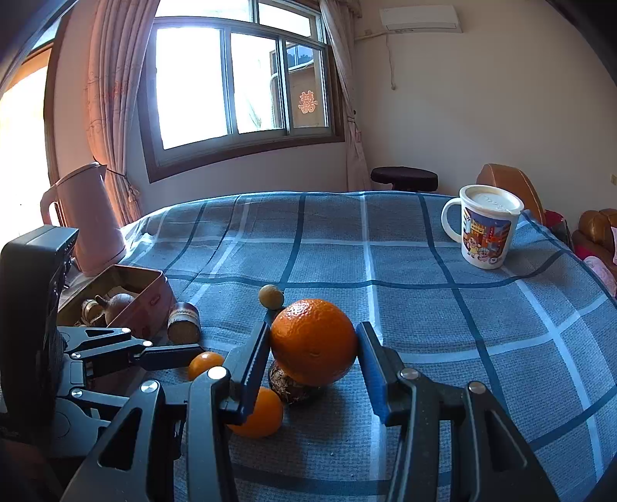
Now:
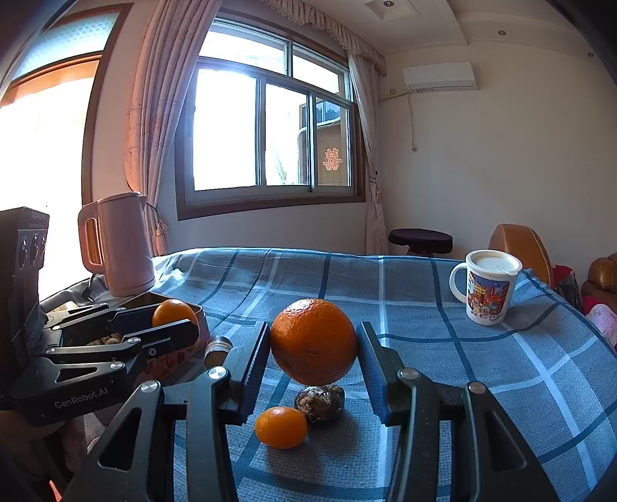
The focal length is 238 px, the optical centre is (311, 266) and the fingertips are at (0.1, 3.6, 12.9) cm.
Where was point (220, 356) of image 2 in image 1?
[184, 328]
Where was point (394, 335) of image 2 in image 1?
[382, 282]
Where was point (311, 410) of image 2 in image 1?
[287, 387]
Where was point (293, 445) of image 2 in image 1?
[269, 432]
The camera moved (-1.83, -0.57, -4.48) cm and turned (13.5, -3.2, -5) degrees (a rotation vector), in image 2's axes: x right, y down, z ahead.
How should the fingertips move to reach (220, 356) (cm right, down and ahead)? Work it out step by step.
Match in image 1: (184, 328)
Lens distortion: too large to triangulate
Estimated depth ≈ 22.8 cm
Right of the camera ≈ -9.7 cm
Down from the camera ≈ 9.6 cm
From the fingertips = (right, down, depth) − fingertips = (-9.7, 9.6, 22.8) − (0.1, 3.6, 12.9) = (-9.8, 6.0, 9.9) cm
If I closed now, would that point be between the fingertips? no
